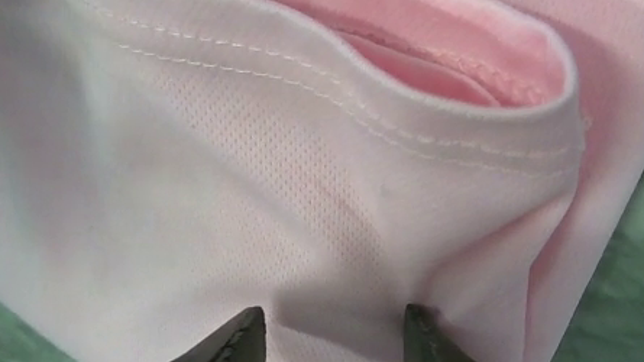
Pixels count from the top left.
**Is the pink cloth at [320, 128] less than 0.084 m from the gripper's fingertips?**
Yep.

